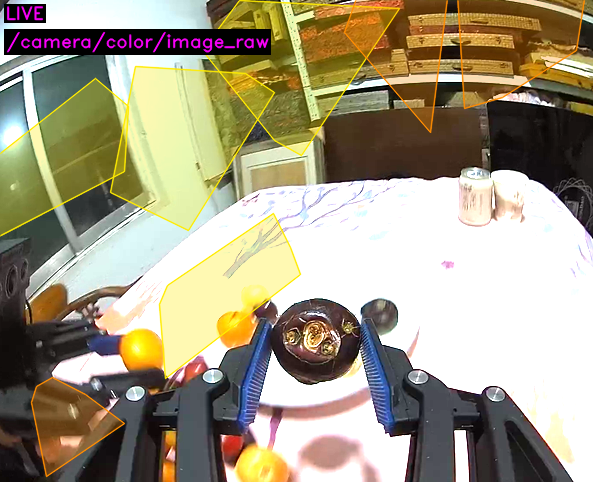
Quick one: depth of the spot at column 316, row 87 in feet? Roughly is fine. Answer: around 4ft
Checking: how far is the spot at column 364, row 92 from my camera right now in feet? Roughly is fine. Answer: around 4ft
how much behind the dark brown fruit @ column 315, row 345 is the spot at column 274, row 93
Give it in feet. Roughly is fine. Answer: around 5ft
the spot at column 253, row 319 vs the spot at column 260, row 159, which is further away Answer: the spot at column 260, row 159
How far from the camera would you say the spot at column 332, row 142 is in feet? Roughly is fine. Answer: around 5ft
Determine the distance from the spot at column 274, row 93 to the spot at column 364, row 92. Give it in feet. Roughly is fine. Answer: around 2ft
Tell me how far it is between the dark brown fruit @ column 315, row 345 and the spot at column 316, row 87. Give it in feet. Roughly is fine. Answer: around 5ft
